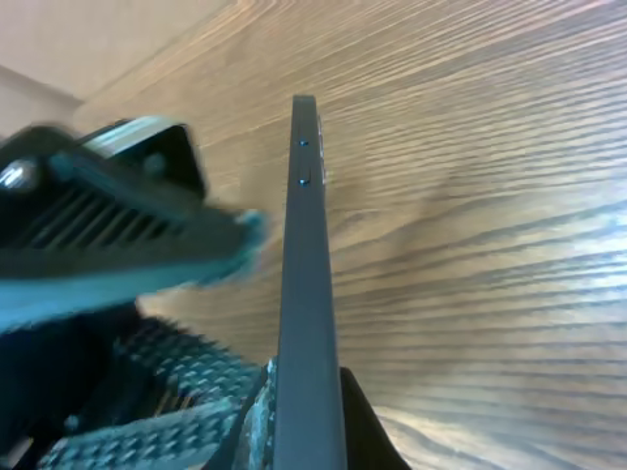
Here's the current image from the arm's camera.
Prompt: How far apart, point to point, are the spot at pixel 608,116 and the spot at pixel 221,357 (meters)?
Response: 0.206 meters

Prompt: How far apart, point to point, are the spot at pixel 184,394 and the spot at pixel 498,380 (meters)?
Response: 0.150 meters

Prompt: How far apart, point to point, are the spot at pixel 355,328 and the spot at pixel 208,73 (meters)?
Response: 0.334 meters

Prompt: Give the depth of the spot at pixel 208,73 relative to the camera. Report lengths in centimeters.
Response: 46.0 centimeters

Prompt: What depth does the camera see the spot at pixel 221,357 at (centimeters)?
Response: 15.1 centimeters

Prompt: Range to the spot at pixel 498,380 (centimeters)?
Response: 20.7 centimeters

